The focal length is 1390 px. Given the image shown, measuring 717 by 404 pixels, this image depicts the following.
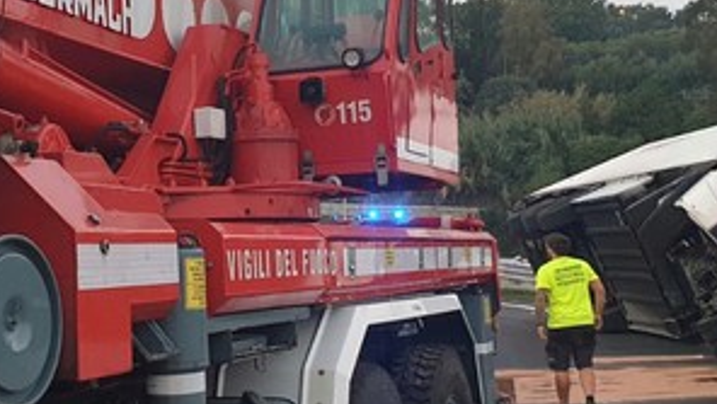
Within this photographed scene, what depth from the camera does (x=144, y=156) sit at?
226 inches

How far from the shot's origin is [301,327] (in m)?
5.61

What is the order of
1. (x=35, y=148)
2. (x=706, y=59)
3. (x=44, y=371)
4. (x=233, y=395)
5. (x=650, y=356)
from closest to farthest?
1. (x=44, y=371)
2. (x=35, y=148)
3. (x=233, y=395)
4. (x=650, y=356)
5. (x=706, y=59)

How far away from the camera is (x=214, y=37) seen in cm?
645

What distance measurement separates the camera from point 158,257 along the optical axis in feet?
13.7

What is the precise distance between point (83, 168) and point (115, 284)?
2.52 ft

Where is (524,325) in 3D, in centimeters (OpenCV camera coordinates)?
(281, 211, 2390)

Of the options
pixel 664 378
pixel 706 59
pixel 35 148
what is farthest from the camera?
pixel 706 59

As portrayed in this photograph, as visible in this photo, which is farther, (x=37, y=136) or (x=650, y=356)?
(x=650, y=356)

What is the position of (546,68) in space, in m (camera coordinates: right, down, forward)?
(10.56, -7.54, 79.40)

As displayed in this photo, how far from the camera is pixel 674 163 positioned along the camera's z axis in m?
18.0

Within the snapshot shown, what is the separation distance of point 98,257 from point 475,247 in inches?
175

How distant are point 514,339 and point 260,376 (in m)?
15.8

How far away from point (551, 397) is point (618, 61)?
65.4m

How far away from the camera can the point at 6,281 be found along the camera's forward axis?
3.34 m

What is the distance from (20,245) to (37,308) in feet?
0.57

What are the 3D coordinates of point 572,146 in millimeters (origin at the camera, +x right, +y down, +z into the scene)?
(7376, -1927, 48613)

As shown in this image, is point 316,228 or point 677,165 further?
point 677,165

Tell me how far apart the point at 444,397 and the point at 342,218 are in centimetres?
120

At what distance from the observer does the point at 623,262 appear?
19.6 metres

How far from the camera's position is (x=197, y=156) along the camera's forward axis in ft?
20.1

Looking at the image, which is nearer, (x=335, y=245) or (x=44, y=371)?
(x=44, y=371)

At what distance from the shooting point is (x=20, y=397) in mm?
3391
